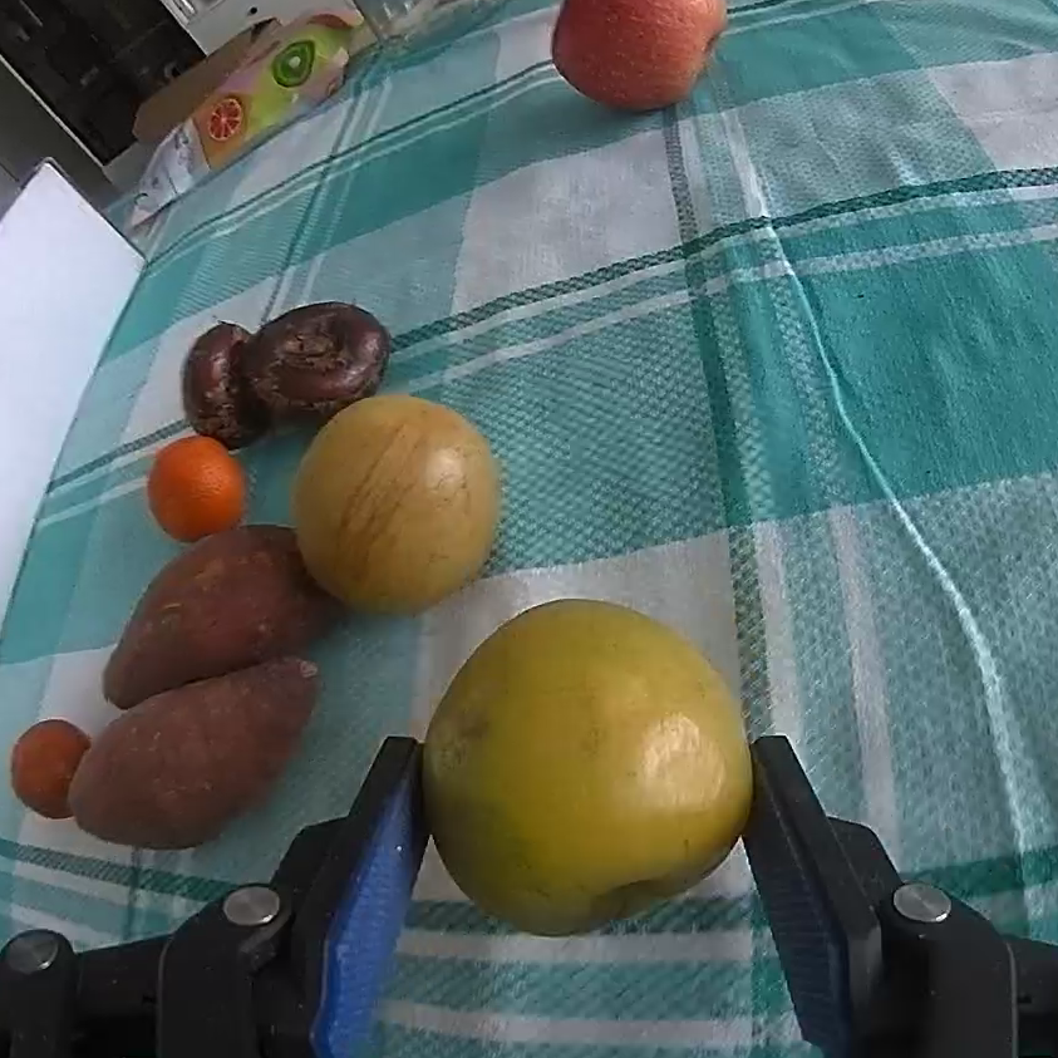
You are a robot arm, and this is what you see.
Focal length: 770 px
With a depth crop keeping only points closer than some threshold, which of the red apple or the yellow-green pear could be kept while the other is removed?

The yellow-green pear.

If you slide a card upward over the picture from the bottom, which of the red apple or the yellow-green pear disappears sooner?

The yellow-green pear.

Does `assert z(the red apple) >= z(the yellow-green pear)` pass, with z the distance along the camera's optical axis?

Yes.

